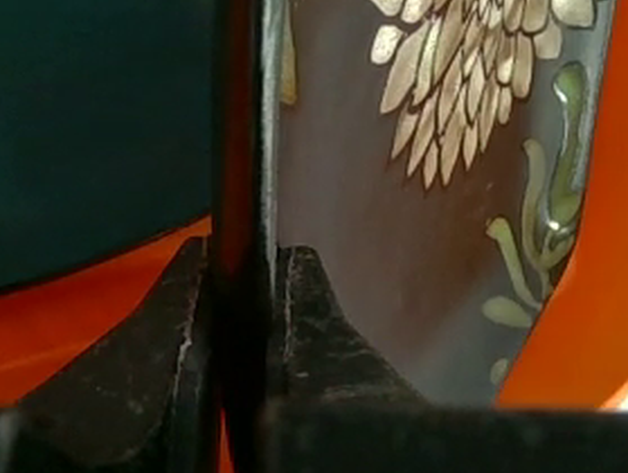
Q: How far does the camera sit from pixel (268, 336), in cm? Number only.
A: 11
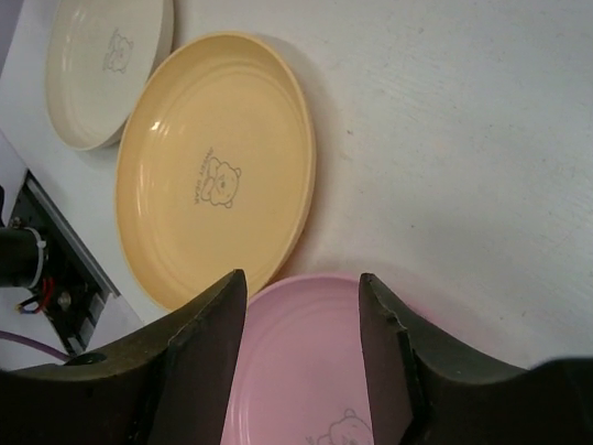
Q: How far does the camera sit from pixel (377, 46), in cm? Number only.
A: 26
